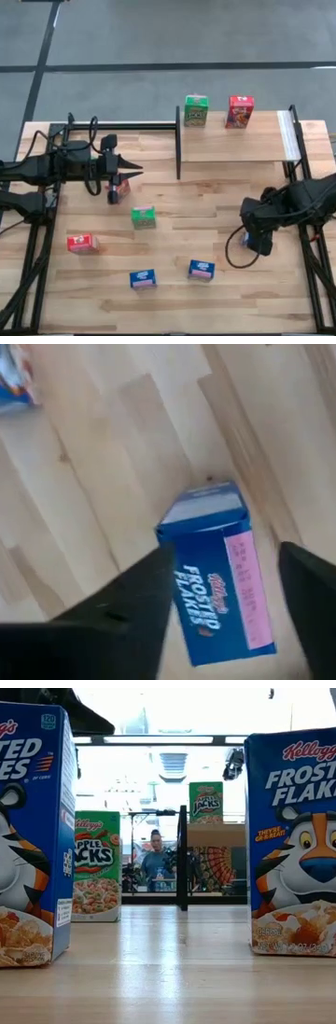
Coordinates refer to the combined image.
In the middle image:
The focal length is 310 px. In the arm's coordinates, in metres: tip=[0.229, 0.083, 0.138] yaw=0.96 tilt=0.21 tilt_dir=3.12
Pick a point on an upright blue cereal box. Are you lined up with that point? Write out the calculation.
Upright blue cereal box: at (211, 578)
Spot straight below the gripper: (236, 542)
Gap right in the image ≈ -0.010 m
Gap up in the image ≈ -0.017 m
Image right, in the arm's axes = (cos(yaw), sin(yaw)) = (cos(0.96), sin(0.96)) = (0.574, 0.819)
Image up, in the arm's axes = (-sin(yaw), cos(yaw)) = (-0.819, 0.574)
Move = gap right · image right + gap up · image up = -0.010 · (0.574, 0.819) + (-0.017) · (-0.819, 0.574) = (0.008, -0.018) m
New position = tip + move = (0.229, 0.083) + (0.008, -0.018) = (0.237, 0.065) m
Length of the move = √(0.008² + (-0.018)²) = 0.01970 m
Lined up (within 0.02 m)? 0.01970 < 0.02, so yes
